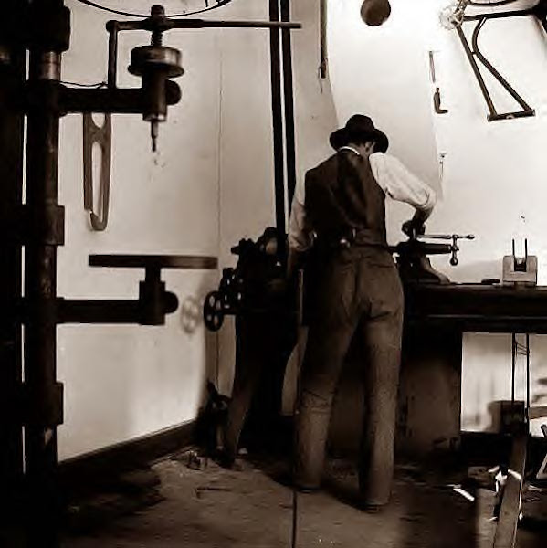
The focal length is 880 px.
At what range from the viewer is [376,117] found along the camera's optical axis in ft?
14.5

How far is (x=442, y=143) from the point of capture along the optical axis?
4.28 metres

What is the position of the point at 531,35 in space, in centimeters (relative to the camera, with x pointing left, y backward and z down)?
(-122, -414, -113)

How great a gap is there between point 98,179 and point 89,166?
0.32ft

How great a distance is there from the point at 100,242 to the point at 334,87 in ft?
5.43

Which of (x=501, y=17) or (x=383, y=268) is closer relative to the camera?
(x=383, y=268)

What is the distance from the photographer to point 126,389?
149 inches

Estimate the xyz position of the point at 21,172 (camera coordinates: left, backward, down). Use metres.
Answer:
(0.50, -1.75, -0.20)

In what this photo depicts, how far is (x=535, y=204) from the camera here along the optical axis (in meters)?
4.14

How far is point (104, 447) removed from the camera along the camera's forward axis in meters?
3.58

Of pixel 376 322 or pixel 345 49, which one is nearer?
pixel 376 322

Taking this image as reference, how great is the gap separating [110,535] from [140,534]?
0.33 feet

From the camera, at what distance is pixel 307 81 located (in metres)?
4.61

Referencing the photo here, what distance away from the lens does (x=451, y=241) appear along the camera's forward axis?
4242 mm

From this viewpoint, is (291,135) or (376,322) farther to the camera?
(291,135)

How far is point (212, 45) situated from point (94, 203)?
1464 mm

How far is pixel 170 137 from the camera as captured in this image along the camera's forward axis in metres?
4.16

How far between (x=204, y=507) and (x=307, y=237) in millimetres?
1202

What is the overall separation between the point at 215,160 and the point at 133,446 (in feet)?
5.26

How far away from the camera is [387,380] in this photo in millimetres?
3383

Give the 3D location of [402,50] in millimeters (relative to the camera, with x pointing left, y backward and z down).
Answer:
(-646, -4395, -1121)
